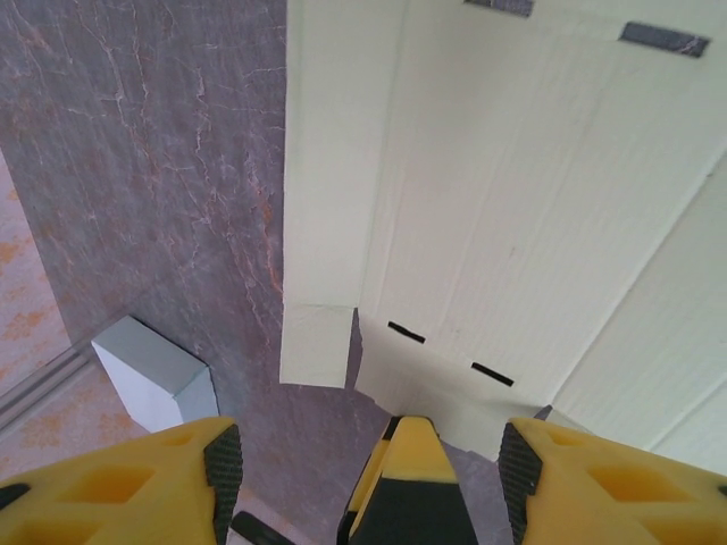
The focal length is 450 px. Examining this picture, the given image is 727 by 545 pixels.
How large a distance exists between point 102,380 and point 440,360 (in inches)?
26.08

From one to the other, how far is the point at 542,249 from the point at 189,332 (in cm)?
32.1

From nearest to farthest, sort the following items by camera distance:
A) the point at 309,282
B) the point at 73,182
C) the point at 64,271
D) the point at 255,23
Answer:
the point at 255,23 < the point at 309,282 < the point at 73,182 < the point at 64,271

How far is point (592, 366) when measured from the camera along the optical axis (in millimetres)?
174

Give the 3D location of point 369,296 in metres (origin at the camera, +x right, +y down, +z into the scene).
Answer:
(0.001, 0.014, 0.221)

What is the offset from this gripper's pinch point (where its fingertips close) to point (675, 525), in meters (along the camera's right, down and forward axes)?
(0.039, -0.002, -0.037)

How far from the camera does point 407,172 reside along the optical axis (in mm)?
174

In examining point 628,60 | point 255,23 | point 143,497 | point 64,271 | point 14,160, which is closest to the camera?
point 143,497

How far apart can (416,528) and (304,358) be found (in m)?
0.102

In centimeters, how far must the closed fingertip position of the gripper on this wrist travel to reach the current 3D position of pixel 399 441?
13.5

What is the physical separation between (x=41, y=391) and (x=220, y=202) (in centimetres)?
58.6

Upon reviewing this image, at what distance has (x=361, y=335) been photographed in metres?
0.244

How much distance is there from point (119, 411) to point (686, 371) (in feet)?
2.428

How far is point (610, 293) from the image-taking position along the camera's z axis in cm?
15.5

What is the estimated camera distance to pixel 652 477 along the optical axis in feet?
0.221

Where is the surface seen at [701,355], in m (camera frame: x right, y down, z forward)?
(0.112, 0.029, 0.148)

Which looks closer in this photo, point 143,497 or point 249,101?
point 143,497

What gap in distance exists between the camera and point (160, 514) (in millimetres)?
61

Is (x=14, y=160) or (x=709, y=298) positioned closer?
(x=709, y=298)

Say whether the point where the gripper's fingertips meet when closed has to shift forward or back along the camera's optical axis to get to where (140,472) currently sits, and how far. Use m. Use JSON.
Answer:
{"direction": "back", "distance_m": 0.023}

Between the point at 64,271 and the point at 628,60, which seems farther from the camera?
the point at 64,271

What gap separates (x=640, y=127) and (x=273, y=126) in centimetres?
14.4

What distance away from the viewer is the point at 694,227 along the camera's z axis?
0.436ft

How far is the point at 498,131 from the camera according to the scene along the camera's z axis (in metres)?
0.148

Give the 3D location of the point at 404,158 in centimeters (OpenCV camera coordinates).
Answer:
(1.4, -4.2, 17.1)

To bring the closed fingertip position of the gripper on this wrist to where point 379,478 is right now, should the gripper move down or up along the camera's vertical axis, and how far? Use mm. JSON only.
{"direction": "down", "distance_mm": 60}

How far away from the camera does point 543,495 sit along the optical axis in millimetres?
72
